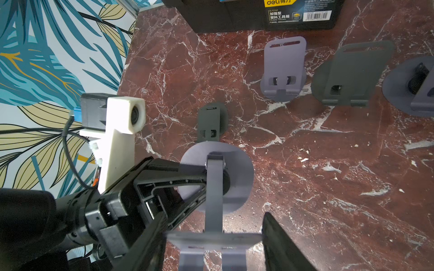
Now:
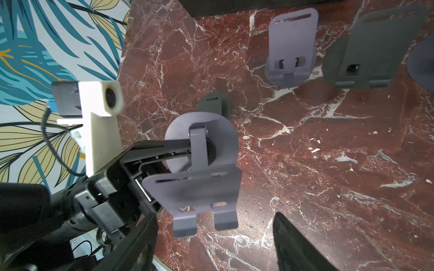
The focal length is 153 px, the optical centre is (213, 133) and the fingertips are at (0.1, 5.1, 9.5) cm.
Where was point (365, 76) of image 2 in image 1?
[347, 96]
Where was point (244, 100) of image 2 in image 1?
[241, 111]
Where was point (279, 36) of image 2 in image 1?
[272, 58]
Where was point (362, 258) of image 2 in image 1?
[345, 260]
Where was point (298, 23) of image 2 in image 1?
[289, 47]
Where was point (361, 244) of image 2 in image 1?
[344, 248]
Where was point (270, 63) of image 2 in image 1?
[265, 79]
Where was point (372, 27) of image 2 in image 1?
[351, 56]
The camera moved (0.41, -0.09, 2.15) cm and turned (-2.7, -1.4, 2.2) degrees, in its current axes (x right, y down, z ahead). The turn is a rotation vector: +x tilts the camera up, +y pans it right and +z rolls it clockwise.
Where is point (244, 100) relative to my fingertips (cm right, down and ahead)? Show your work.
Match in image 1: (241, 111)
Lens distortion: small
Corrected for the turn = (241, 111) rotated by (2.7, 1.4, -2.2) degrees = (244, 102)
Parallax in y = 102 - 100 = 2 px, too small to triangulate
Depth ≈ 31.8 cm
Right of the camera ≈ 6.5 cm
Down from the camera ≈ -6.4 cm
Offset = (right, down, depth) - fingertips = (6.5, -6.4, 31.8) - (0.1, 5.1, 9.5) = (6.4, -11.5, 22.3) cm
Between the fingers? no
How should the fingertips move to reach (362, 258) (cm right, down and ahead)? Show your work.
Match in image 1: (345, 260)
Lens distortion: small
Corrected for the turn = (345, 260) rotated by (2.7, 1.4, -2.2) degrees = (351, 246)
Parallax in y = 246 - 258 = -12 px
Pixels from centre = 246 - 133 = 113 px
Depth = (focal length * move down - pixels from centre * move ahead) / parallax = (153 * (-0.09) - 113 * 2.15) / (-12) = (-13.77 - 242.95) / (-12) = -256.72 / (-12) = 21.4 cm
Right of the camera ≈ 21.0 cm
Down from the camera ≈ 16.3 cm
Offset = (right, down, depth) - fingertips = (21.0, 16.3, 21.4) - (0.1, 5.1, 9.5) = (20.9, 11.2, 11.9) cm
Between the fingers? no
